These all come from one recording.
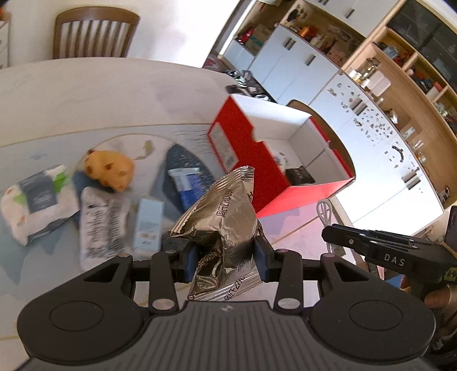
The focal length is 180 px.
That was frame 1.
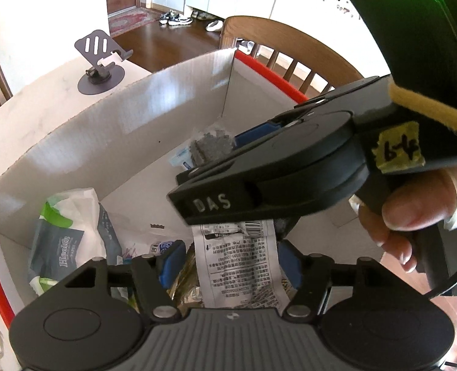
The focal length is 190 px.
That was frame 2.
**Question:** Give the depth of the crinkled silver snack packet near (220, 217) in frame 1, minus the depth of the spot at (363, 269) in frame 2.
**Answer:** 39 millimetres

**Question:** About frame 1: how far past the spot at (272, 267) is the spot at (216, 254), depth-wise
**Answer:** 24 millimetres

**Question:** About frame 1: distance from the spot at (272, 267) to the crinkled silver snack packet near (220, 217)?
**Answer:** 44 millimetres

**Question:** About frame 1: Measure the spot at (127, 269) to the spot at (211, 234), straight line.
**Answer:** 54 millimetres

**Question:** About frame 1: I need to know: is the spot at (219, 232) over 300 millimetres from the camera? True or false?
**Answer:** false

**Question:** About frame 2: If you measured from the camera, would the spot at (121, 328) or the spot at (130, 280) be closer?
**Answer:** the spot at (121, 328)

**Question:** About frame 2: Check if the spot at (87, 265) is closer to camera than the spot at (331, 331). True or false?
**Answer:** false

